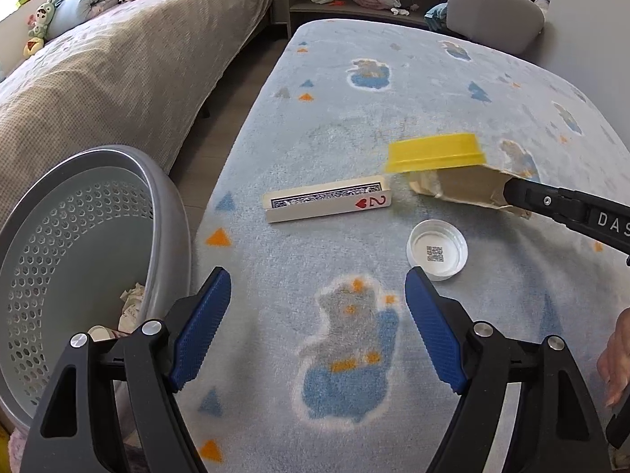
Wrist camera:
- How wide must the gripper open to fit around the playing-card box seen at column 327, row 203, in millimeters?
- Roughly 21 mm
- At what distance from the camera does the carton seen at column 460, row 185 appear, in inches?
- Roughly 6.2 in
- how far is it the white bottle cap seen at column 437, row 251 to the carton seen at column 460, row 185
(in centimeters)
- Roughly 4.5 cm
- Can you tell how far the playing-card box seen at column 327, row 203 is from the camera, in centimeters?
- Roughly 17.9 cm
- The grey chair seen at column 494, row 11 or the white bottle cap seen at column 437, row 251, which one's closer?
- The white bottle cap
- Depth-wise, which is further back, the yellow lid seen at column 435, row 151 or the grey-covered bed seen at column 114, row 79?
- The grey-covered bed
